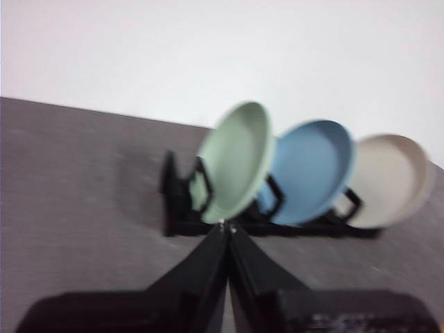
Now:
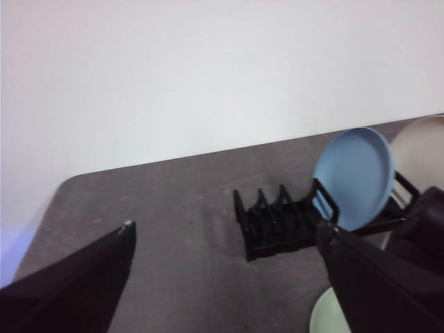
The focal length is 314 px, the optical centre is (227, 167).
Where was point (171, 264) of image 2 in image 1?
[58, 220]
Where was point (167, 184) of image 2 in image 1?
[79, 133]
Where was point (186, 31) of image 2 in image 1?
out of view
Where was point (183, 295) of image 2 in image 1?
[66, 260]
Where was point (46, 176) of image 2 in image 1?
out of view
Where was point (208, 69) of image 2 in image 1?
[169, 16]
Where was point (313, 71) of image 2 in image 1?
[275, 65]
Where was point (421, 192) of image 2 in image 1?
[359, 204]
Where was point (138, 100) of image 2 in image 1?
[72, 21]
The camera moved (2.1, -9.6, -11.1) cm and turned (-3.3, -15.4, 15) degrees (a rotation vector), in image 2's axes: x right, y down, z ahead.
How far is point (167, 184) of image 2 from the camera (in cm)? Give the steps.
Same point in image 1: (79, 133)
Lens distortion: small
With the camera's turn undone = (79, 133) rotated by (3.3, 15.4, -15) degrees = (166, 144)
Parallax in y = 144 - 184 = -40 px
Pixels from centre = 144 - 167 = -23 px
Depth = (focal length * move down - pixels from centre * move ahead) / parallax = (314 * (-9.6) - (-23) * (-11.1)) / (-40) = (-3014.4 - 255.3) / (-40) = -3269.7 / (-40) = 81.7 cm
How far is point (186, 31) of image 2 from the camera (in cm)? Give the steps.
Same point in image 1: out of view, so can't triangulate
Estimated depth ~ 73.6 cm
